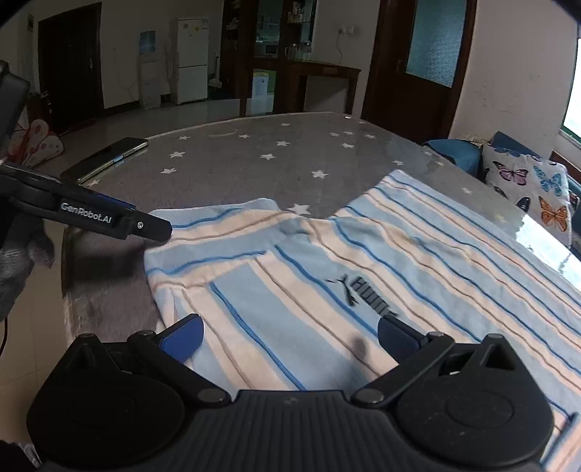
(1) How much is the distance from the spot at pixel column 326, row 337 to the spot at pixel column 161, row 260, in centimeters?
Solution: ~14.5 cm
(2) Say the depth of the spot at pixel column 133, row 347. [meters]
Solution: 0.077 m, roughly.
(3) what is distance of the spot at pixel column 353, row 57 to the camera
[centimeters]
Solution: Roughly 196.8 cm from the viewpoint.
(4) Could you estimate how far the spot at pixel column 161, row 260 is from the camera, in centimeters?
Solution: Looks like 20.8 cm.
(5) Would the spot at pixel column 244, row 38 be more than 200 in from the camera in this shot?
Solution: no
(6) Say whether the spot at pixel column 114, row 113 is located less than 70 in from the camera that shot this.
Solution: no
